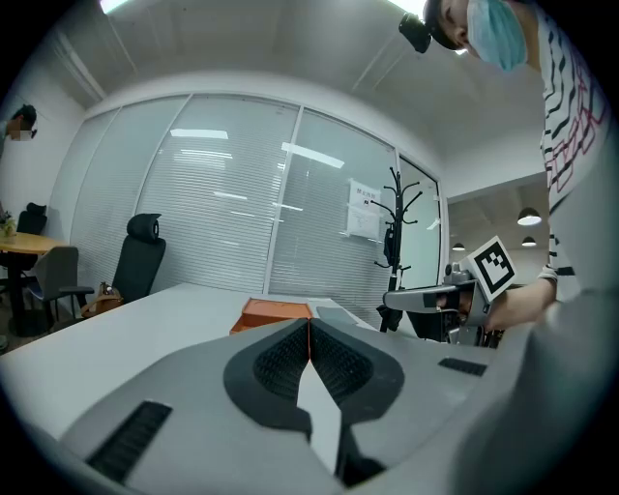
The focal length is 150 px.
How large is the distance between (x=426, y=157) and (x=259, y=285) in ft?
8.522

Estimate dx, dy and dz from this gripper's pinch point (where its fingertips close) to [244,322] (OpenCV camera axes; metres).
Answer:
(-0.226, 0.201, 0.330)

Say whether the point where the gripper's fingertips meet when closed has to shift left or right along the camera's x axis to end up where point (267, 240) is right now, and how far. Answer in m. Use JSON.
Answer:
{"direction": "left", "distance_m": 0.283}

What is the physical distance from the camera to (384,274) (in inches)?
47.73

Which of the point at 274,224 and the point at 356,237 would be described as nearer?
the point at 274,224

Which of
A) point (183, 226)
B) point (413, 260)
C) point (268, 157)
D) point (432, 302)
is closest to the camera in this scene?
point (432, 302)

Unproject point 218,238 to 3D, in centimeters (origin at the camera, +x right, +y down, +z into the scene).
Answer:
(-59.0, -6.0, 86.1)

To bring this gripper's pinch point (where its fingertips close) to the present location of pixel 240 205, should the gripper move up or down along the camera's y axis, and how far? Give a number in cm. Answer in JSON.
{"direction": "up", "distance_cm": 33.5}

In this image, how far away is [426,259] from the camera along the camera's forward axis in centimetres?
147.1

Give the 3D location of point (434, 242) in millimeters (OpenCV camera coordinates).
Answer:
(1617, -68, 1538)

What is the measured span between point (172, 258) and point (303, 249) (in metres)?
0.907

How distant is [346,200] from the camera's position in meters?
1.127

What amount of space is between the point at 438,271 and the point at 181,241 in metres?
2.650

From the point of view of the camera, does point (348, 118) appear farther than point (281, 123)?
Yes

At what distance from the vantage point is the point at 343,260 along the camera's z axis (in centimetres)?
110.2

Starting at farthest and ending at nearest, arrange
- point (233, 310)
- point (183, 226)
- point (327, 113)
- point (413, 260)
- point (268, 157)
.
1. point (413, 260)
2. point (327, 113)
3. point (268, 157)
4. point (183, 226)
5. point (233, 310)

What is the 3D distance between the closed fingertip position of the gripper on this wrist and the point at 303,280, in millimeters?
921

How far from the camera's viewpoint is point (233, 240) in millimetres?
889

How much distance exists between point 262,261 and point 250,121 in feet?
3.739

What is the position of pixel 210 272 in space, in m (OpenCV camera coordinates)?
(-0.640, 0.161, 0.840)

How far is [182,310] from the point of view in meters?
0.438

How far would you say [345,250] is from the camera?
1.109 meters

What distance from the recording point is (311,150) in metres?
1.065

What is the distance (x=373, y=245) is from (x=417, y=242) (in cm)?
71.8

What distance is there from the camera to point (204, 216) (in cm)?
83.7

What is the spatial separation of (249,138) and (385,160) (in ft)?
4.290

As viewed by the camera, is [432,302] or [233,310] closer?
[432,302]
